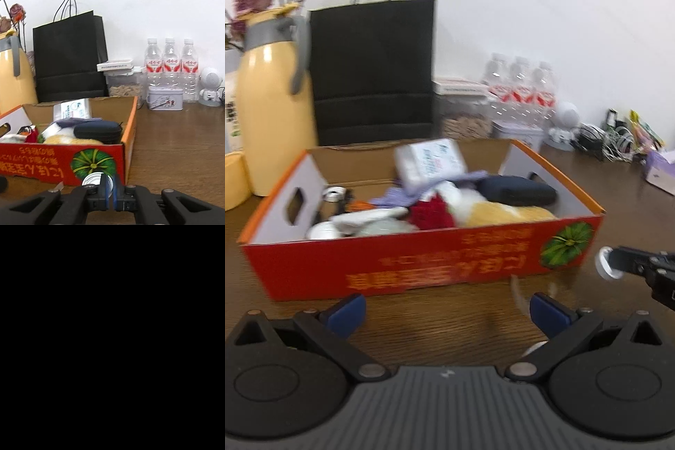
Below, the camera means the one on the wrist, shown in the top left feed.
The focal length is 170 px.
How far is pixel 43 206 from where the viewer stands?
0.209 ft

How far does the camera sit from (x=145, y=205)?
0.069 m

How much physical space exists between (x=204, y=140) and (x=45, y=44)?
0.568 metres

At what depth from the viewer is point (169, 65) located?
0.539m

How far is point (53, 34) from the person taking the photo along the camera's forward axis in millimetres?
533

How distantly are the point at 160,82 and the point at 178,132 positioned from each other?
0.249 metres

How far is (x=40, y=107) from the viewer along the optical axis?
44.5 centimetres

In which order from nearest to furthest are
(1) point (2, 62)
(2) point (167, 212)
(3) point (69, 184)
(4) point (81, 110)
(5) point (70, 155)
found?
(2) point (167, 212)
(5) point (70, 155)
(3) point (69, 184)
(4) point (81, 110)
(1) point (2, 62)

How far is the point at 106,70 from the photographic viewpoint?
0.488 meters

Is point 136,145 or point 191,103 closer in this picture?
point 136,145

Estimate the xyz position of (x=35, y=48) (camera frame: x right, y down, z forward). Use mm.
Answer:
(-276, -241, 558)

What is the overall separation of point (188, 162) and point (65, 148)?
19.1 cm

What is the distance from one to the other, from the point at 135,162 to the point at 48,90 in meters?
0.449

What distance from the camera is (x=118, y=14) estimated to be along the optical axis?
0.562 m

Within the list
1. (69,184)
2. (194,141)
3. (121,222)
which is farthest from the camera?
(194,141)

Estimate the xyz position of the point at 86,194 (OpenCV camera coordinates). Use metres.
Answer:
(-0.014, 0.043, 0.084)

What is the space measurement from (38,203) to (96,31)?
513 mm

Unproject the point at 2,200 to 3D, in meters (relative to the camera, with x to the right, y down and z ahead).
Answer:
(-0.164, 0.122, 0.192)

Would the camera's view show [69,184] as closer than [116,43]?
Yes

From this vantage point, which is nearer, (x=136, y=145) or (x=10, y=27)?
(x=136, y=145)

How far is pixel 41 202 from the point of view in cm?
6.7

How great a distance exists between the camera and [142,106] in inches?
21.48

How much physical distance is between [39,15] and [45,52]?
229 mm
